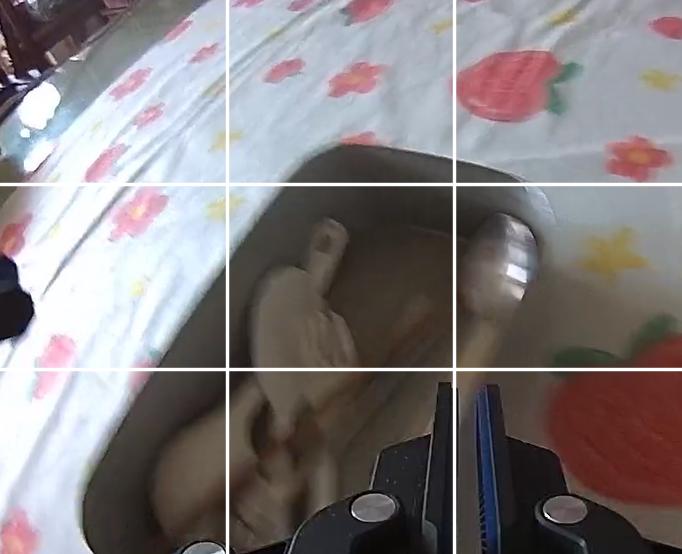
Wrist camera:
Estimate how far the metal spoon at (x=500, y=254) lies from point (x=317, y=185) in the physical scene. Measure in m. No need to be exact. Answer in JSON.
{"result_m": 0.09}
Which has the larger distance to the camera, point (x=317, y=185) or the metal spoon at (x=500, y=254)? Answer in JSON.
{"result": "point (x=317, y=185)"}
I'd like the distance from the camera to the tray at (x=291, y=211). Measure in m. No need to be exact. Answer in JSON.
{"result_m": 0.26}
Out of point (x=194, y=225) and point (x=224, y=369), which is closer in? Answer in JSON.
{"result": "point (x=224, y=369)"}
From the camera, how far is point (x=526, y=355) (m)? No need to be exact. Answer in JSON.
{"result_m": 0.21}
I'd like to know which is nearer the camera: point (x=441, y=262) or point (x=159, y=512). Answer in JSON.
{"result": "point (x=159, y=512)"}
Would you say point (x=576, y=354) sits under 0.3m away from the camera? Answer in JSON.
{"result": true}
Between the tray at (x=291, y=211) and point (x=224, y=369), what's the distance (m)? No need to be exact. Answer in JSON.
{"result_m": 0.08}
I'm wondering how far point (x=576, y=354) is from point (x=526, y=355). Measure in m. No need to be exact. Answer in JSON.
{"result_m": 0.02}
